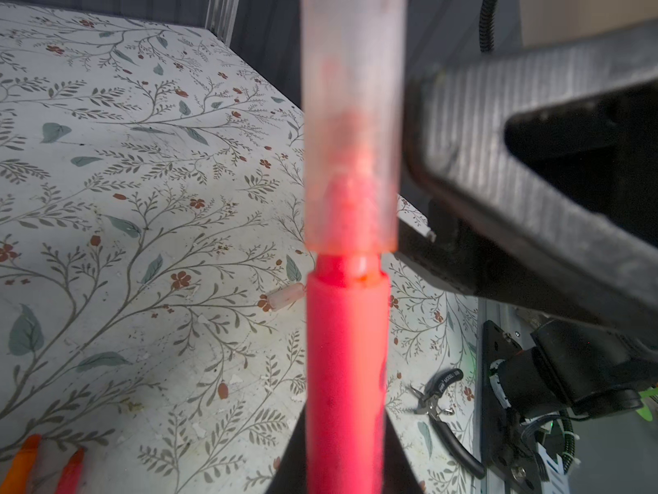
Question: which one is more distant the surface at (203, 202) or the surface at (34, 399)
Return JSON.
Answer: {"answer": "surface at (203, 202)"}

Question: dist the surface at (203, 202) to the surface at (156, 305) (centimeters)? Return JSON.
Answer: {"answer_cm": 11.9}

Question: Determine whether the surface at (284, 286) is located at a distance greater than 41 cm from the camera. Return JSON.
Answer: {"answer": false}

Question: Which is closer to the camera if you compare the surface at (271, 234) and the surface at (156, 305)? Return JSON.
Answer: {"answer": "surface at (156, 305)"}

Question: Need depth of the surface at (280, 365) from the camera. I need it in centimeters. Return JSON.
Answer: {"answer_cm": 23.8}

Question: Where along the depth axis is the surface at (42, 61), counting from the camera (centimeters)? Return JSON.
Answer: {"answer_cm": 31.5}

